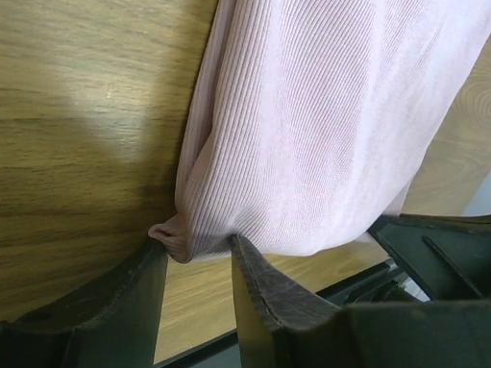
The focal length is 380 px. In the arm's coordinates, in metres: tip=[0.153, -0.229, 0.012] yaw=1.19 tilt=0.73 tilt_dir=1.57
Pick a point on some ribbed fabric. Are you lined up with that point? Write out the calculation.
Ribbed fabric: pixel (335, 69)
Going straight down, the gripper lands at: (196, 243)
Offset right in the image: about 0.066 m
Offset up in the image: about 0.056 m
Image right, in the arm's axes = (cos(yaw), sin(yaw)) = (cos(1.19), sin(1.19)) = (0.372, 0.928)
Image up, in the arm's axes = (-sin(yaw), cos(yaw)) = (-0.928, 0.372)
Move = offset right * image right + offset up * image up = 0.066 * (0.372, 0.928) + 0.056 * (-0.928, 0.372) = (-0.027, 0.082) m
New position = tip + move = (0.153, -0.229) + (-0.027, 0.082) = (0.126, -0.147) m
Distance to move = sqrt((-0.027)^2 + 0.082^2) = 0.086 m
Lined up (within 0.02 m)? 0.086 >= 0.02, so no
